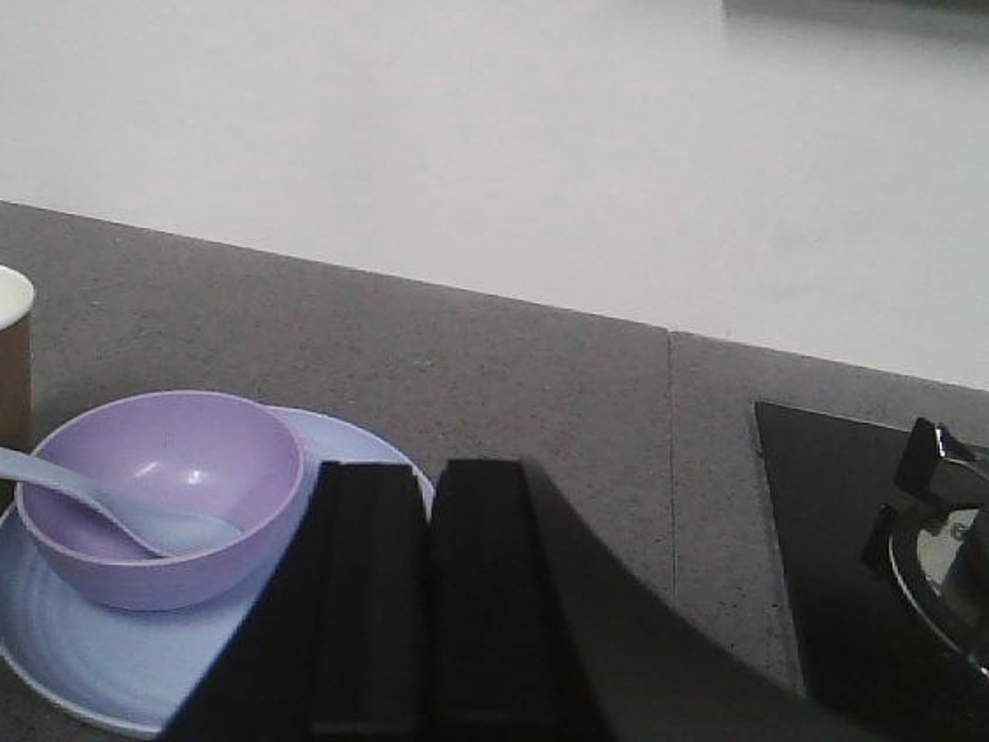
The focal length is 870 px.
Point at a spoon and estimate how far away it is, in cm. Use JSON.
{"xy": [169, 532], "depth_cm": 45.0}
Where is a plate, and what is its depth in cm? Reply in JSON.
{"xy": [114, 667], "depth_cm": 38.8}
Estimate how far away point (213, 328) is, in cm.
67.6
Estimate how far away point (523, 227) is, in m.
0.751
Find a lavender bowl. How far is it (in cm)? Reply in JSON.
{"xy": [214, 453], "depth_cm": 48.5}
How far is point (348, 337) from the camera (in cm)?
68.5
